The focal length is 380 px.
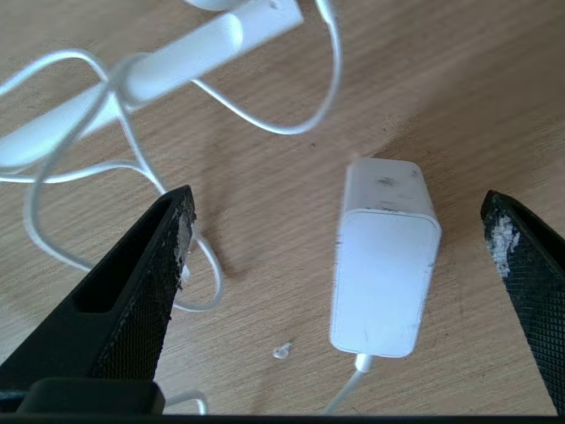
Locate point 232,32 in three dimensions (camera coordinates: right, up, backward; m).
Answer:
(-0.017, 0.060, -0.130)

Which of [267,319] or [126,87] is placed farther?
[267,319]

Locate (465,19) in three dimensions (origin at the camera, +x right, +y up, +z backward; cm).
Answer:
(6.7, 7.1, -13.8)

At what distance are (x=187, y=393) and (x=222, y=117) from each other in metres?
0.128

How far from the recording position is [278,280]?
0.547ft

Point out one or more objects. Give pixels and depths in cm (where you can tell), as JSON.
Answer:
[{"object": "trailing cord", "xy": [73, 176]}, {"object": "adapter", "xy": [385, 258], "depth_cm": 10.5}]

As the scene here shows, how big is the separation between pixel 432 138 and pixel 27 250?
0.636 feet

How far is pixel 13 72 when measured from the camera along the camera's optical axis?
0.602 ft

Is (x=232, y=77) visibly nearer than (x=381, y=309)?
No

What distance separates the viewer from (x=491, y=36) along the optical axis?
0.137m

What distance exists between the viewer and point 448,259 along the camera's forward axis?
0.152 meters

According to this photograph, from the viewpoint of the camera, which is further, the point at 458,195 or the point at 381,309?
the point at 458,195

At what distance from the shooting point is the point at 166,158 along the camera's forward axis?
169 mm

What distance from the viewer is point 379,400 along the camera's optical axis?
6.52 inches

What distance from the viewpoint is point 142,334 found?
0.079 meters

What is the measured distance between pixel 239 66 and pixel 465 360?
0.154 meters

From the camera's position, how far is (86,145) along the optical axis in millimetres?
177

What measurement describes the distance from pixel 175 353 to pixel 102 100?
114 mm
